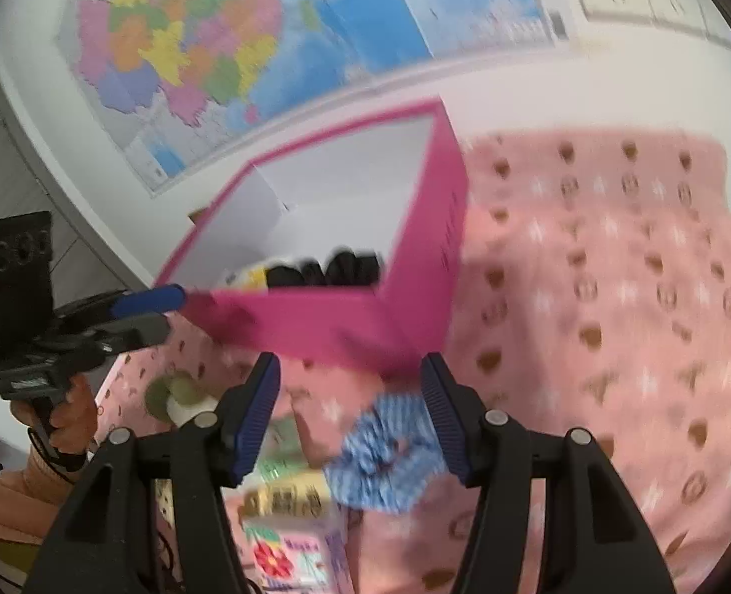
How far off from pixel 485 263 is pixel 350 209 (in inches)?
7.60

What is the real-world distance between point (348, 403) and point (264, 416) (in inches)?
5.31

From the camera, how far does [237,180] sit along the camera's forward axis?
1.205ft

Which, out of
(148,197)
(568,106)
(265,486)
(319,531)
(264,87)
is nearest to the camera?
(319,531)

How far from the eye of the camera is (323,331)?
0.194 m

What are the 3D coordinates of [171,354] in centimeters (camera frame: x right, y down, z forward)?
(-25.9, 8.0, 34.9)

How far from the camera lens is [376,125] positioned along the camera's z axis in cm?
29.7

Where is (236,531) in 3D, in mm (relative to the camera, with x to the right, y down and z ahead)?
(-97, 185, 171)

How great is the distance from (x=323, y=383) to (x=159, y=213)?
796 mm

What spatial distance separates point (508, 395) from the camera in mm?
171

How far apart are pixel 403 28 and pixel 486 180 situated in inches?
7.50

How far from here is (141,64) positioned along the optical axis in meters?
0.307

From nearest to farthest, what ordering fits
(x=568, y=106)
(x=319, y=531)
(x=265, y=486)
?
(x=319, y=531) < (x=265, y=486) < (x=568, y=106)

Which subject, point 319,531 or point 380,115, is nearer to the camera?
point 319,531

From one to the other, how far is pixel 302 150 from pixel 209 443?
0.362 m

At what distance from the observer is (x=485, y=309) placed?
0.708 feet

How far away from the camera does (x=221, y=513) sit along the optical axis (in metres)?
0.047

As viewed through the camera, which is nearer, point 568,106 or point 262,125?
point 568,106

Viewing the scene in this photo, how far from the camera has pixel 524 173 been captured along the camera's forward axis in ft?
0.934

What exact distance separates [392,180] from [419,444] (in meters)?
0.295

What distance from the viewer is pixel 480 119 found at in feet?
0.960

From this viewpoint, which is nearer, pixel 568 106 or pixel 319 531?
pixel 319 531

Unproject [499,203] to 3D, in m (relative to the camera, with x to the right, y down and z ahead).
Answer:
(0.133, -0.090, 0.273)
